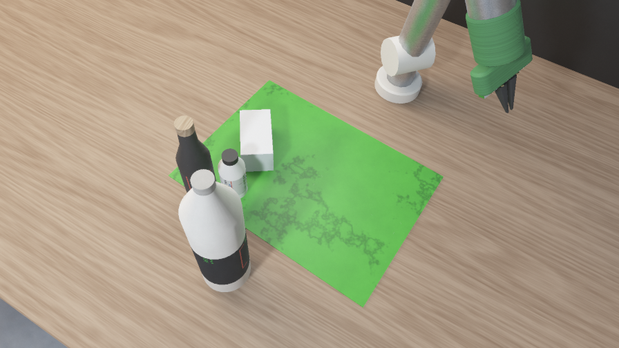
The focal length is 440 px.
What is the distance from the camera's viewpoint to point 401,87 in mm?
1045

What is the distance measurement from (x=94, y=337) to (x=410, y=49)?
0.815 metres

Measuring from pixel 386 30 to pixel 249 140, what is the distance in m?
0.561

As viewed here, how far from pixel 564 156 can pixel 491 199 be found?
0.758 ft

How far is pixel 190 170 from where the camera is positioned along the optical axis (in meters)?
0.760

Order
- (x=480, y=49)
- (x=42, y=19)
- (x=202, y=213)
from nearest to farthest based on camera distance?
(x=202, y=213) → (x=480, y=49) → (x=42, y=19)

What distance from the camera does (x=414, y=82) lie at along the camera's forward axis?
41.61 inches

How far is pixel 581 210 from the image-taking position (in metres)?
0.930

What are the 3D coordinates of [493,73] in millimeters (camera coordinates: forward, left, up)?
(657, -274, 150)

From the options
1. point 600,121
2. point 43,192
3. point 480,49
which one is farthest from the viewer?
point 600,121

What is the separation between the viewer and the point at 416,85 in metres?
1.052

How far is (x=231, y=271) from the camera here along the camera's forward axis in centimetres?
71.5

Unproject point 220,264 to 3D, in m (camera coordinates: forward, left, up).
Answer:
(0.681, 0.138, -0.140)

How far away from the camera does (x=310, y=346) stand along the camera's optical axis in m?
0.749

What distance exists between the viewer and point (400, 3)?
1.278 metres

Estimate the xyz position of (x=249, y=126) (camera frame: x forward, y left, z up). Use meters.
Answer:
(0.917, 0.124, 0.100)

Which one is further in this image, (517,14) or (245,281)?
(245,281)

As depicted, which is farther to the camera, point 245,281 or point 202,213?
point 245,281

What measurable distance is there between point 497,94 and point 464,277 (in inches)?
13.66

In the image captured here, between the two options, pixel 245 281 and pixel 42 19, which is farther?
pixel 42 19

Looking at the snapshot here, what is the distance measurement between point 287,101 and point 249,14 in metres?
0.331

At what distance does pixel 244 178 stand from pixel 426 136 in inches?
17.23

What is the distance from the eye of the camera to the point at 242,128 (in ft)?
2.997
